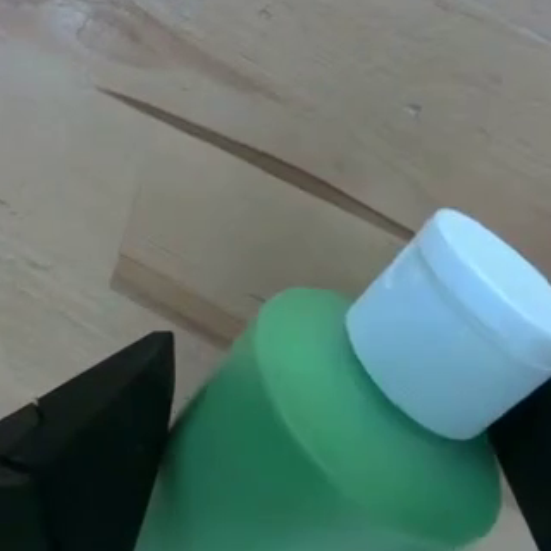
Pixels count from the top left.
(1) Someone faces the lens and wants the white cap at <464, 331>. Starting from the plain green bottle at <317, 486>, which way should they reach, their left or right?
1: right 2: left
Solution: 2: left
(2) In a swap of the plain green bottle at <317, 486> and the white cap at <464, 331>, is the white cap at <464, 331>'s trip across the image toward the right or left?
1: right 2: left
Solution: 2: left
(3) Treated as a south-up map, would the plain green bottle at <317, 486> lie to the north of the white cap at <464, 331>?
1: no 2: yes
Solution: 2: yes
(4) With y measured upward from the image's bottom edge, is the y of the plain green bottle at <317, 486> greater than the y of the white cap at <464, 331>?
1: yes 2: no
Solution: 2: no
